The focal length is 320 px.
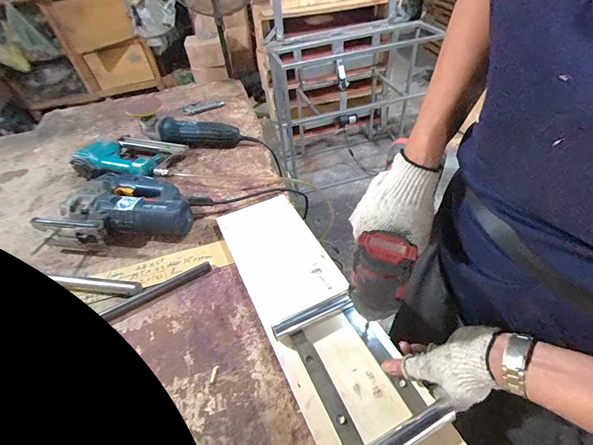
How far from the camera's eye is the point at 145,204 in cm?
58.8

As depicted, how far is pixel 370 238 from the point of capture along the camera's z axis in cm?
34.3

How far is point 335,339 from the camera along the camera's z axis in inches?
17.38

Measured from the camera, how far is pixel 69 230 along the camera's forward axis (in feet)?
1.866

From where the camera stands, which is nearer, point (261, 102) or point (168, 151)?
point (168, 151)

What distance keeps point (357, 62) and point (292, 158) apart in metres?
0.613

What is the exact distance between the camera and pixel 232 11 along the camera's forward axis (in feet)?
6.364

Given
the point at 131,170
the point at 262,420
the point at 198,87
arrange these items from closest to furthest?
1. the point at 262,420
2. the point at 131,170
3. the point at 198,87

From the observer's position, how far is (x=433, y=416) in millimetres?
353

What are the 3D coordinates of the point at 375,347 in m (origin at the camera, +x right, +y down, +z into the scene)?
(0.106, 0.168, 0.431)

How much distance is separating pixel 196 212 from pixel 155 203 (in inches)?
3.34

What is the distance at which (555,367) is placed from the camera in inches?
11.36

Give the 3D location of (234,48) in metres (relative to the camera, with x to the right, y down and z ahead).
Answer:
(-0.450, -1.258, 2.319)

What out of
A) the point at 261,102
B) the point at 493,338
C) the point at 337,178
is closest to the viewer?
the point at 493,338

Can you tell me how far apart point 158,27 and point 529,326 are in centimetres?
283.0

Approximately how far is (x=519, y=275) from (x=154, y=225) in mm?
554

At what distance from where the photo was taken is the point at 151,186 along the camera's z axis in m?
0.683

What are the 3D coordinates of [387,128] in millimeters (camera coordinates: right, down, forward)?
(568, -585, 1994)

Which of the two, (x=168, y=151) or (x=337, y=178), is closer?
(x=168, y=151)

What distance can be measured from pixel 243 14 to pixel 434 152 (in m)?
2.157

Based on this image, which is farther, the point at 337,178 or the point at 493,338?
the point at 337,178

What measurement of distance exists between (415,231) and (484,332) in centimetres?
13.2

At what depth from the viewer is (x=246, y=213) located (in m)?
0.633
